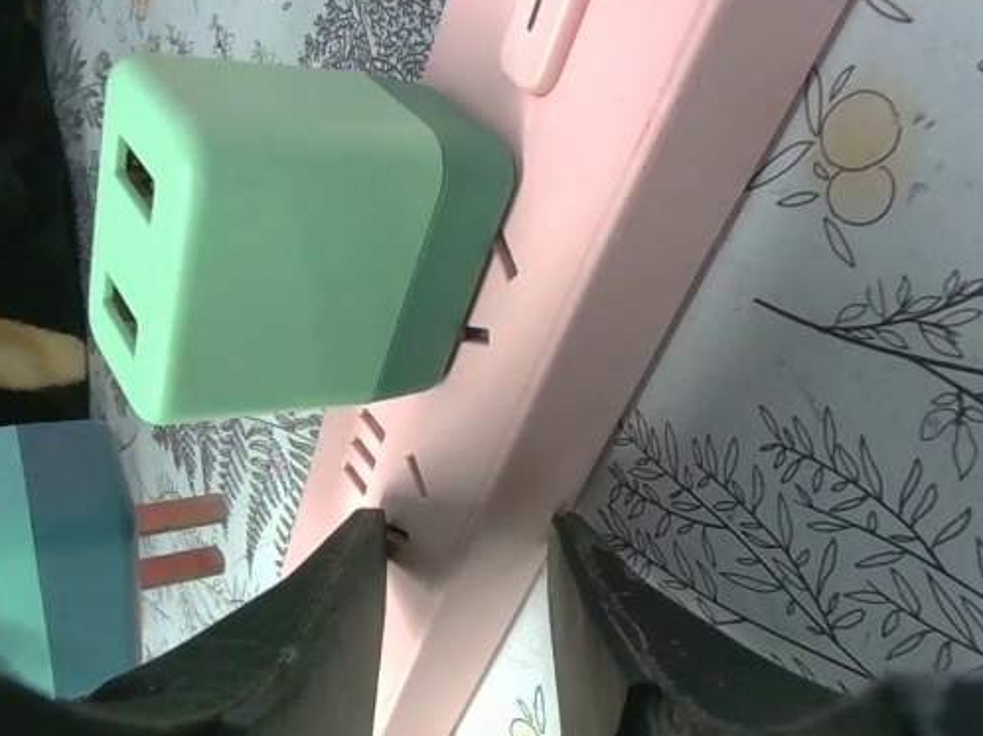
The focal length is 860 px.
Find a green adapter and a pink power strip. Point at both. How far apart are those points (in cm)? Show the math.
Green adapter: pixel (306, 190), depth ≈ 9.3 cm
Pink power strip: pixel (624, 52), depth ≈ 9.7 cm
Difference across the image ≈ 3.9 cm
Depth difference = 9.7 - 9.3 = 0.4 cm
Straight-line distance = √(difference across the image² + depth difference²) = √(3.9² + 0.4²) = 3.9 cm
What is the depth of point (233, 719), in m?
0.06
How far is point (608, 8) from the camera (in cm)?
9.7
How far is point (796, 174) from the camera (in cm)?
11.3
